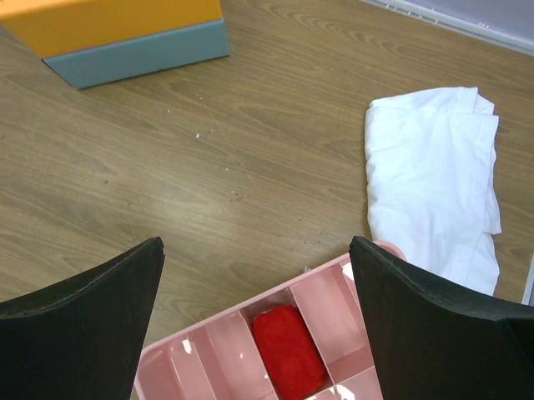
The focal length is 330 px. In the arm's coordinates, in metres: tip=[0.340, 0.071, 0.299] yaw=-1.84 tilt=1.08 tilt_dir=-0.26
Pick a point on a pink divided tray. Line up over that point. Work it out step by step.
Pink divided tray: pixel (210, 360)
Where the gripper would land: (266, 263)
Error right in the picture ≈ -0.069 m
Error up in the picture ≈ -0.115 m
Picture right, in the arm's axes = (cos(yaw), sin(yaw)) = (cos(-1.84), sin(-1.84)) = (-0.266, -0.964)
Picture up, in the arm's axes = (-sin(yaw), cos(yaw)) = (0.964, -0.266)
Move = error right × picture right + error up × picture up = -0.069 × (-0.266, -0.964) + (-0.115) × (0.964, -0.266) = (-0.093, 0.097) m
Target = tip + move = (0.340, 0.071) + (-0.093, 0.097) = (0.247, 0.168) m
Distance to move = √((-0.093)² + 0.097²) = 0.134 m
Lined up already (within 0.02 m)? 0.134 ≥ 0.02, so no
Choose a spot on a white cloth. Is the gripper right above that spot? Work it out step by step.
White cloth: pixel (430, 154)
Where the gripper would land: (266, 263)
Error right in the picture ≈ 0.214 m
Error up in the picture ≈ 0.135 m
Picture right, in the arm's axes = (cos(yaw), sin(yaw)) = (cos(-1.84), sin(-1.84)) = (-0.266, -0.964)
Picture up, in the arm's axes = (-sin(yaw), cos(yaw)) = (0.964, -0.266)
Move = error right × picture right + error up × picture up = 0.214 × (-0.266, -0.964) + 0.135 × (0.964, -0.266) = (0.073, -0.242) m
Target = tip + move = (0.340, 0.071) + (0.073, -0.242) = (0.413, -0.171) m
Distance to move = √(0.073² + (-0.242)²) = 0.253 m
Lined up (within 0.02 m)? 0.253 ≥ 0.02, so no
